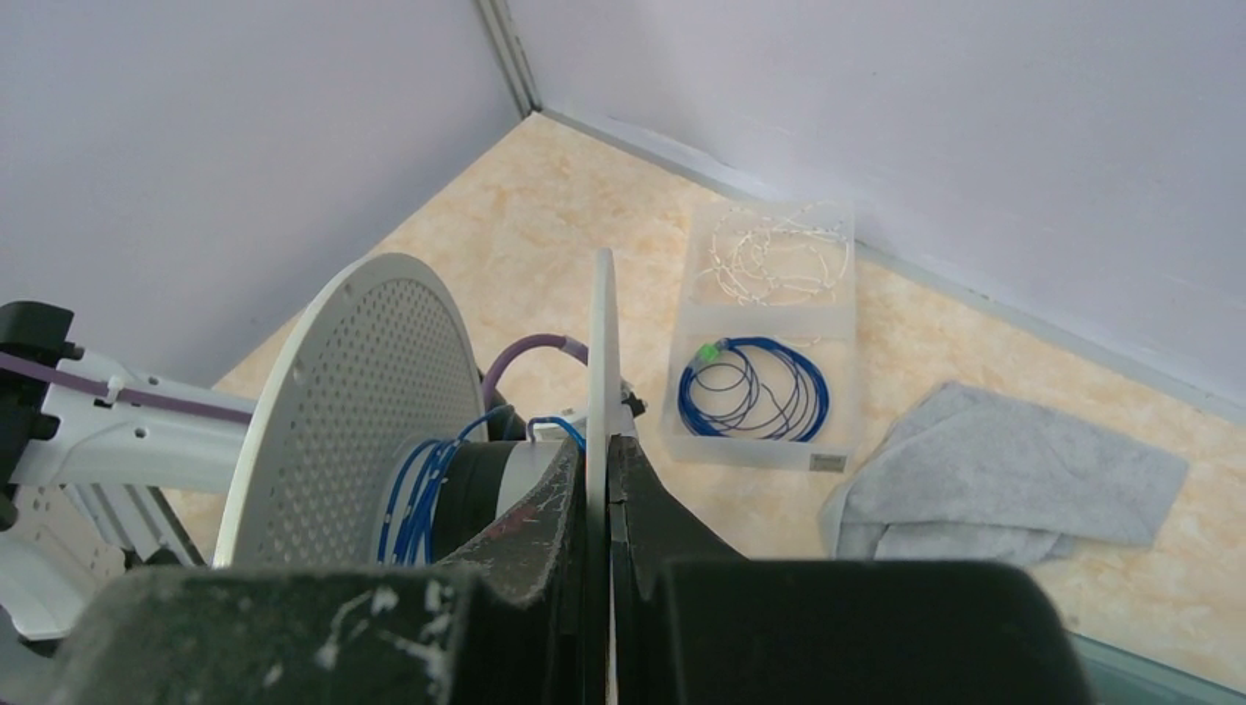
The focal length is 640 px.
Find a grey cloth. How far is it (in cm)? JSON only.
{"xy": [996, 481], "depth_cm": 50.1}
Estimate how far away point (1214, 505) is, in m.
0.500
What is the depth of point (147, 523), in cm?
70.7
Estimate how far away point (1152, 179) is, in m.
0.473
